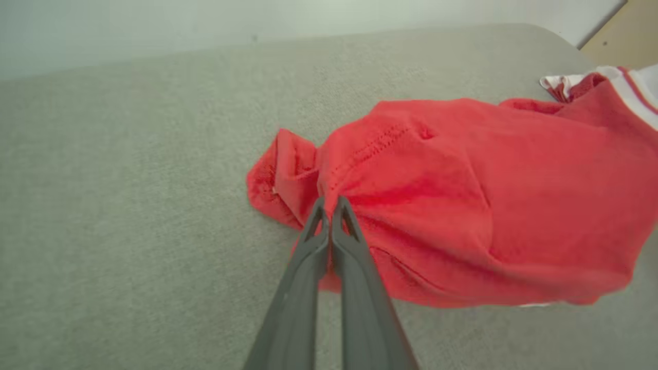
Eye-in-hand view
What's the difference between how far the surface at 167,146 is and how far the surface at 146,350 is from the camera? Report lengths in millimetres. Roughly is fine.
about 57mm
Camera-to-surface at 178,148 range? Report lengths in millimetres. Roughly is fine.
about 175mm
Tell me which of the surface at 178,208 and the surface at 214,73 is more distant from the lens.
the surface at 214,73
